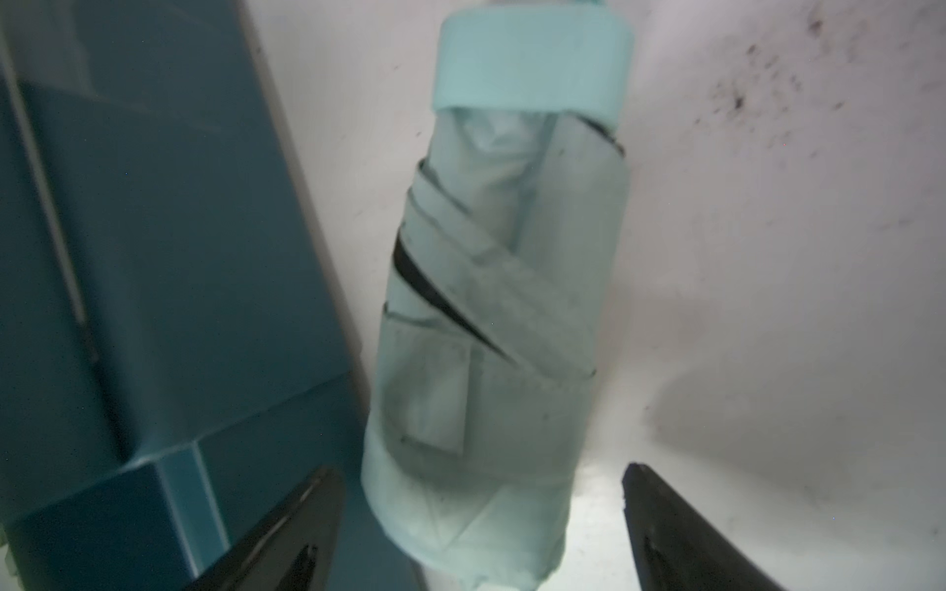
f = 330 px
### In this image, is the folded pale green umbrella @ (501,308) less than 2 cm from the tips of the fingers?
No.

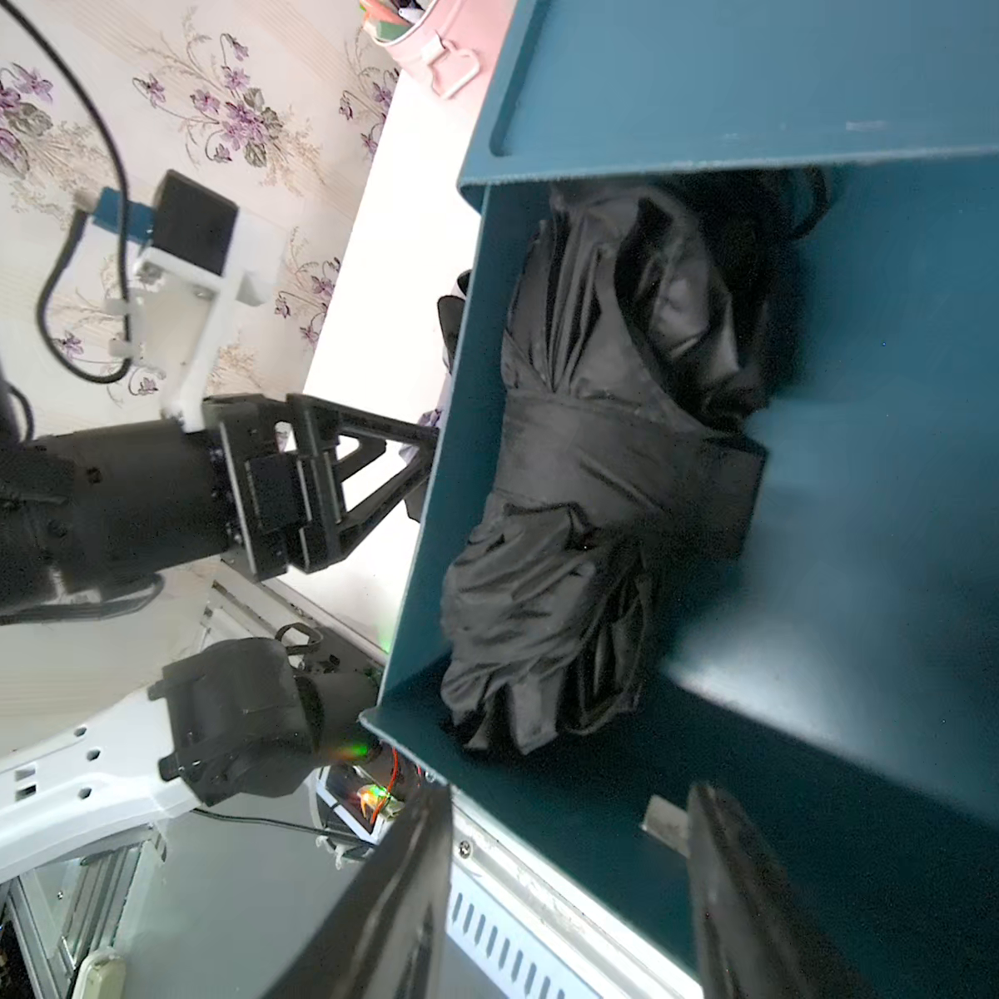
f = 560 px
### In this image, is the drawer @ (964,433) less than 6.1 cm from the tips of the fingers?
No.

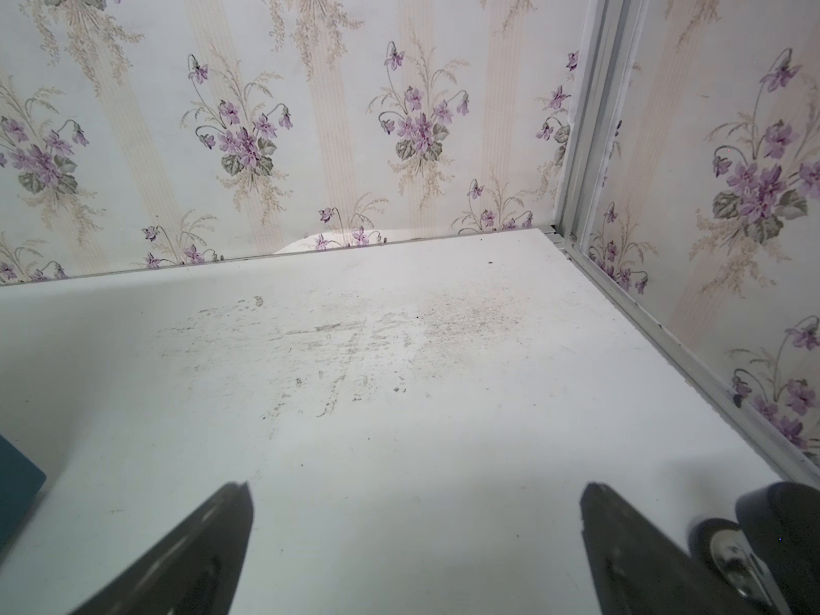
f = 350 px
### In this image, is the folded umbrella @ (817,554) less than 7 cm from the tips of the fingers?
No.

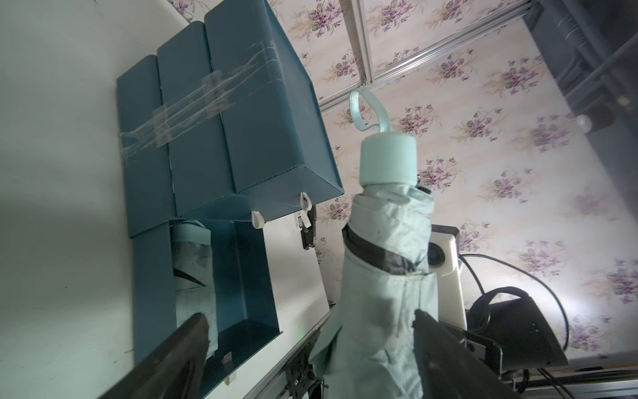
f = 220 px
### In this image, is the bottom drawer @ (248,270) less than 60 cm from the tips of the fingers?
Yes.

